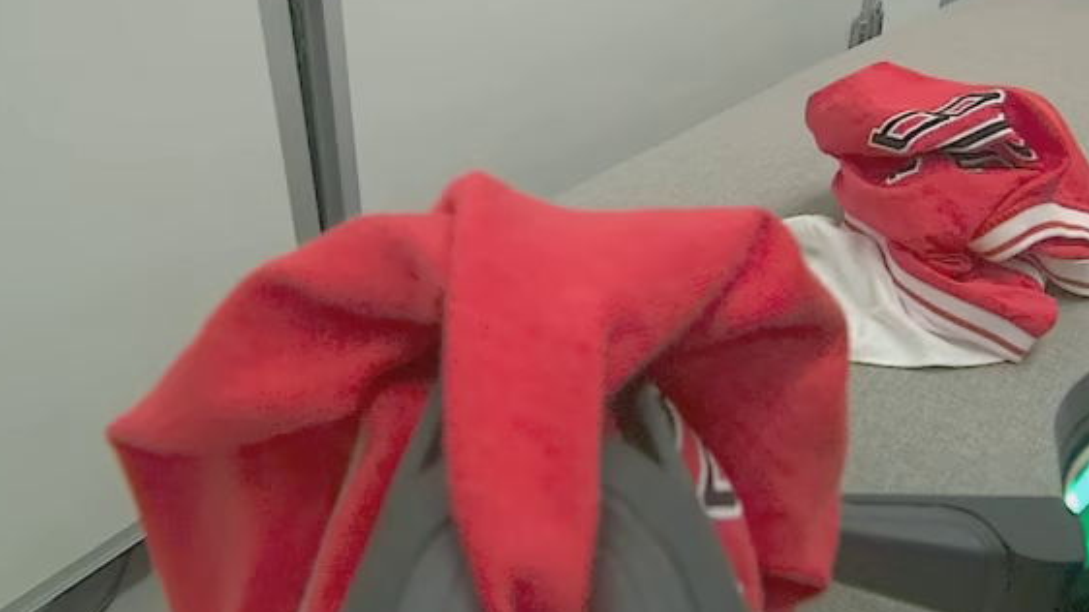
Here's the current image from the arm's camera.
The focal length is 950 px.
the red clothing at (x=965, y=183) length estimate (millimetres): 162
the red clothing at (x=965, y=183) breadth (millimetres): 107
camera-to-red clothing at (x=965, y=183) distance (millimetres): 454
